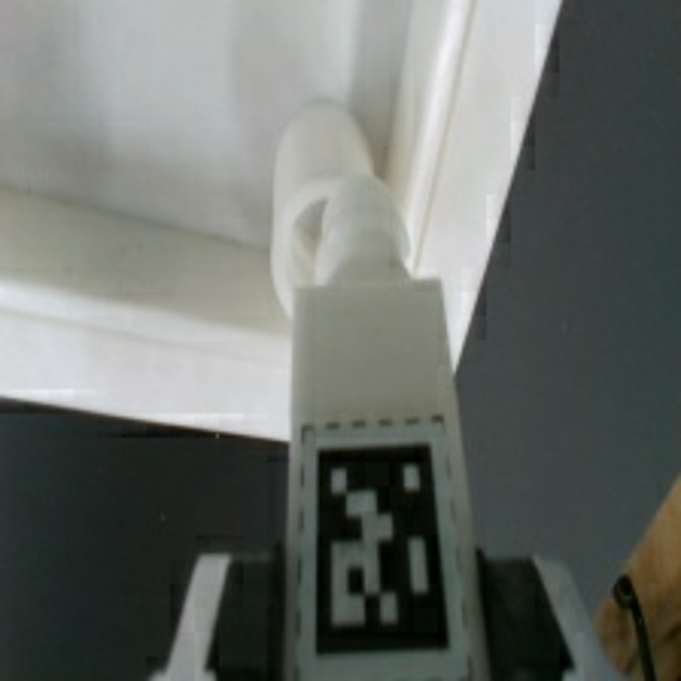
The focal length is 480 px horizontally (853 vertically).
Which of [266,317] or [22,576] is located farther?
[22,576]

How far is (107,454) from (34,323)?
71 millimetres

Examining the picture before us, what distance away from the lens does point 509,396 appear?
0.211 meters

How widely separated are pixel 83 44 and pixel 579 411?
0.209m

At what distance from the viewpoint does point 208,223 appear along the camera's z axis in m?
0.165

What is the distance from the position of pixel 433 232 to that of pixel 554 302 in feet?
0.259

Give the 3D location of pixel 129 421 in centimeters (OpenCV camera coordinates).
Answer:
(-9.0, 2.0, 20.1)

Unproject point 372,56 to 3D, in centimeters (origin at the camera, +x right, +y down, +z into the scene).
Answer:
(0.8, -4.8, 14.6)

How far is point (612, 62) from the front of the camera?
15.6cm

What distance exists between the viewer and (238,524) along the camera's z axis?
0.231 m

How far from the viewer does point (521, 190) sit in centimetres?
17.2

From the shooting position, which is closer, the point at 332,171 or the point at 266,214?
the point at 332,171

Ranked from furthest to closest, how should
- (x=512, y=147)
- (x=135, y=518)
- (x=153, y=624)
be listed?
(x=153, y=624) → (x=135, y=518) → (x=512, y=147)

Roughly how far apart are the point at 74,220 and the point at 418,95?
112mm

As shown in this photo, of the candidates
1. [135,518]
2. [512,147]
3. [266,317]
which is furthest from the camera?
[135,518]

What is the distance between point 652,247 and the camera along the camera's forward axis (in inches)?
7.32

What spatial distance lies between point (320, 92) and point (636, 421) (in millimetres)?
173

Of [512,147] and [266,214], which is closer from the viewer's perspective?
[512,147]

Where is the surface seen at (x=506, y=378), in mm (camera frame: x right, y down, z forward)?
(69, 10, 206)

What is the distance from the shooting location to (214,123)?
0.151 meters

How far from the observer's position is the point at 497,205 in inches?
5.42

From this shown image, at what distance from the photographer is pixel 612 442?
8.95 inches

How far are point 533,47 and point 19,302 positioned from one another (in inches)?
5.87
